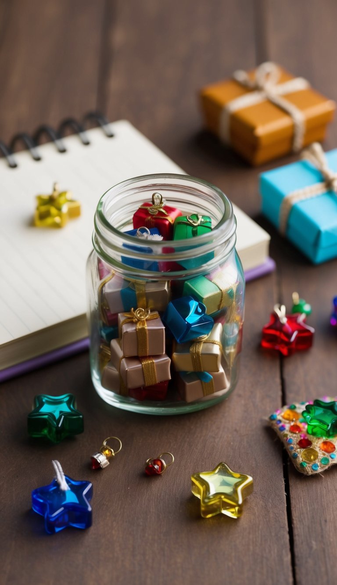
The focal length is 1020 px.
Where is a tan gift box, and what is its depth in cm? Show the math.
Position in the image: (140, 367)
Edge pixels: (111, 359), (170, 377)
Size in pixels = sqrt((170 - 111)^2 + (377 - 359)^2) = 62 px
Physical size: about 2.5 cm
Distance from the camera = focal length * physical size / size in pixels = 1020 * 2.5 / 62 = 41.1 cm
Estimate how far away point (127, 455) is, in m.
0.425
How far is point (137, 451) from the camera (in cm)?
42.7
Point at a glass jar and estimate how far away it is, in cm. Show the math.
Position in the image: (164, 295)
Edge pixels: (164, 174), (164, 413)
Size in pixels = 413 - 174 = 239 px
Physical size: about 9.8 cm
Distance from the camera = focal length * physical size / size in pixels = 1020 * 9.8 / 239 = 41.8 cm
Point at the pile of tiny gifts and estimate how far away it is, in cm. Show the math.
Position in the image: (168, 318)
Edge pixels: (157, 193), (171, 399)
Size in pixels = sqrt((171 - 157)^2 + (399 - 193)^2) = 206 px
Physical size: about 8.4 cm
Distance from the camera = focal length * physical size / size in pixels = 1020 * 8.4 / 206 = 41.6 cm
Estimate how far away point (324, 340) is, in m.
0.481
